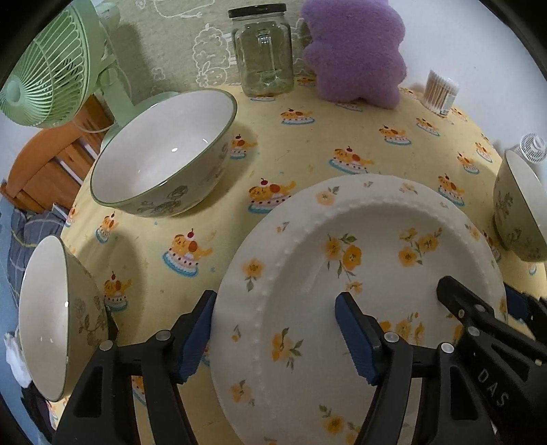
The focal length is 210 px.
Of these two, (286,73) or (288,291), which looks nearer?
(288,291)

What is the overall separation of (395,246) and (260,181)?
119mm

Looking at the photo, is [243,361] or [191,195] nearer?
[243,361]

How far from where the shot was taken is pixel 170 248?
0.16 meters

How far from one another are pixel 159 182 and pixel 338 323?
17.8 cm

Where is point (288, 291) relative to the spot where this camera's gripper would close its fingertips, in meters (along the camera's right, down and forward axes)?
(0.007, -0.005, -0.015)

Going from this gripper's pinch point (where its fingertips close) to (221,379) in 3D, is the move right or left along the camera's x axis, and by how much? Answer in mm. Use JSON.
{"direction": "left", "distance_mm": 27}

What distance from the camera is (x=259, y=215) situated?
16.0 cm

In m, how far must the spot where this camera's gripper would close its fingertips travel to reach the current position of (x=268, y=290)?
0.03

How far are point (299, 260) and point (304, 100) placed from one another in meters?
0.23

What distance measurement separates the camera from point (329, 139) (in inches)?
7.59

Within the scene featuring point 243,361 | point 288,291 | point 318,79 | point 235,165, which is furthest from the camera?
point 318,79

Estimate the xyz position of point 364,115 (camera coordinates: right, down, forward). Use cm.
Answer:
(11.0, -15.3, 21.1)

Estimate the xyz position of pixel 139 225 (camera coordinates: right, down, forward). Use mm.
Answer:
(-129, -12, 168)

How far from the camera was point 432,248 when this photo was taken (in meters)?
0.12

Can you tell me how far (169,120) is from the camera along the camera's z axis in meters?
0.15

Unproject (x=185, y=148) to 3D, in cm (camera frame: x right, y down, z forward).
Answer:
(-8.1, -8.1, 16.3)

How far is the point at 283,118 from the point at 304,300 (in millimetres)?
198

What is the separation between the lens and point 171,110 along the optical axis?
0.15 m

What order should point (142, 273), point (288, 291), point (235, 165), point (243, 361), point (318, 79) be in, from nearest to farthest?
point (243, 361), point (288, 291), point (142, 273), point (235, 165), point (318, 79)

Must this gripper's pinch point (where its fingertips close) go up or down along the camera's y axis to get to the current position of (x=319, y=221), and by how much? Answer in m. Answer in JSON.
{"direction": "up", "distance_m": 0.045}

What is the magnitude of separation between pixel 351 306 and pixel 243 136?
7.61 inches

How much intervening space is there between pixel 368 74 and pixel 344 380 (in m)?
0.30

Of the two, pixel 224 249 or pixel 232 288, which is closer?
pixel 232 288

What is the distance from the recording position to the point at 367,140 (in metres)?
0.19

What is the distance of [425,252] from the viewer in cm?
12.3

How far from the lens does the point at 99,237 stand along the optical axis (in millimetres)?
168
